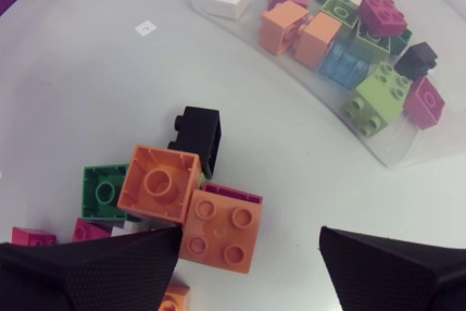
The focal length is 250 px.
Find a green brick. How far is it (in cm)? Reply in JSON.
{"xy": [103, 176], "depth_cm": 13.2}
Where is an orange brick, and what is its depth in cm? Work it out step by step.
Pixel: (222, 226)
Edge pixels: (186, 223), (256, 240)
Apparent size = √((256 − 186)² + (240 − 223)²) = 72 px
Actual size ≈ 3.1 cm
Distance from the camera = focal length × actual size / apparent size = 250 × 3.1 / 72 = 10.8 cm
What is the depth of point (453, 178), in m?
0.17
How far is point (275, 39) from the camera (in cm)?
14.9
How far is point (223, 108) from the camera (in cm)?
16.4
